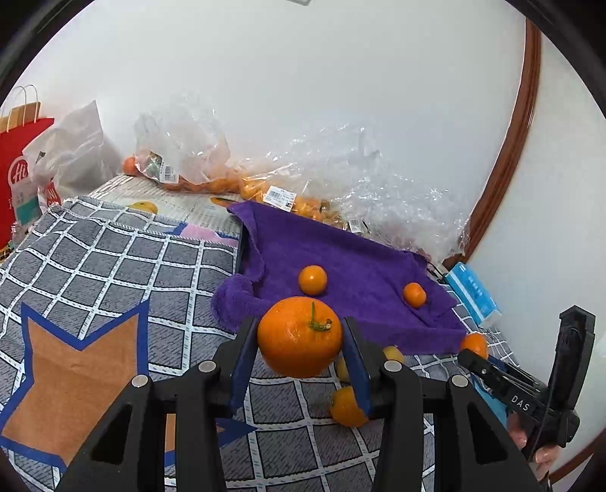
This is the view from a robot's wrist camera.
- Hey, how wide's the orange?
A. 4 cm B. 6 cm
- A
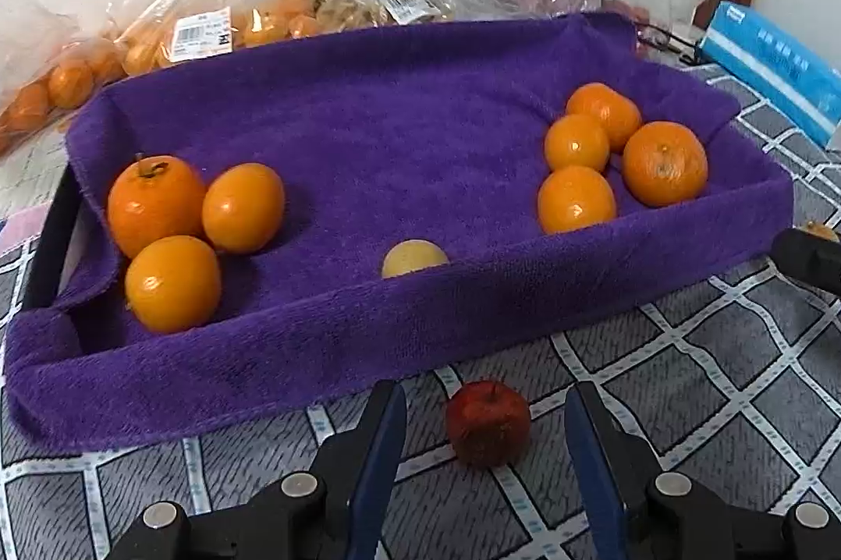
- Hey, how wide's the small red fruit? A rough figure will do.
- 2 cm.
